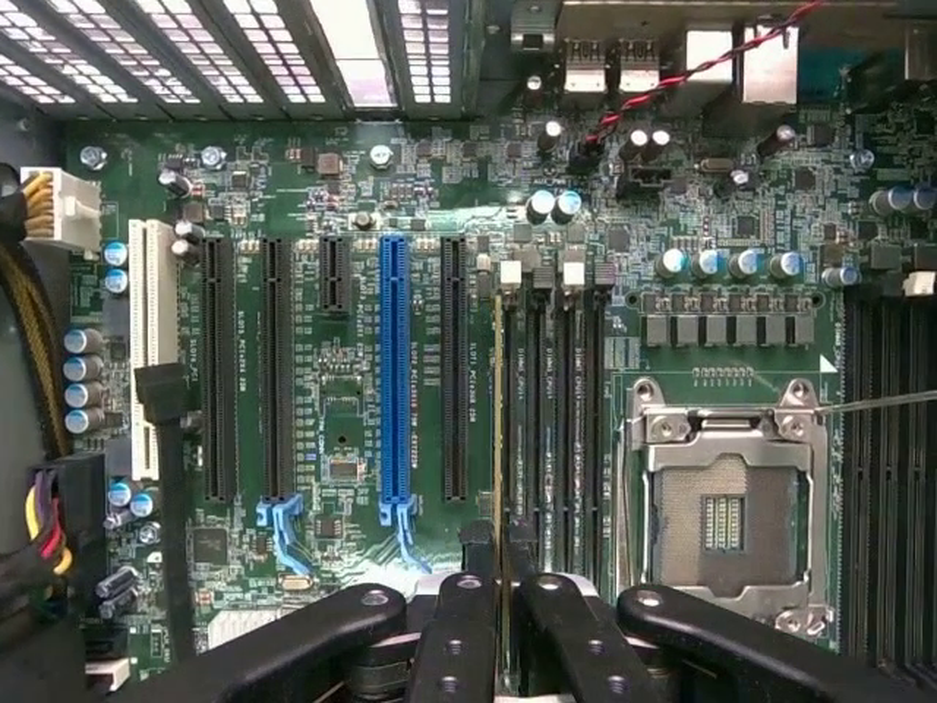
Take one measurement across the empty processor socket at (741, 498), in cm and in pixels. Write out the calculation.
Actual size ≈ 7.0 cm
Edges: (636, 503), (827, 495)
Size in pixels = √((827 − 636)² + (503 − 495)²) = 191 px
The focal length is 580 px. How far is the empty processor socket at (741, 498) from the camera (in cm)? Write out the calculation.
Distance from the camera = focal length × actual size ÷ size in pixels = 580 × 7.0 ÷ 191 = 21.3 cm
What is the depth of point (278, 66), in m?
0.165
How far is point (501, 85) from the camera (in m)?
0.199
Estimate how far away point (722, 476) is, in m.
0.204
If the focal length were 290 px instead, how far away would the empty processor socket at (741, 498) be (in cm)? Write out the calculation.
Distance from the camera = focal length × actual size ÷ size in pixels = 290 × 7.0 ÷ 191 = 10.6 cm
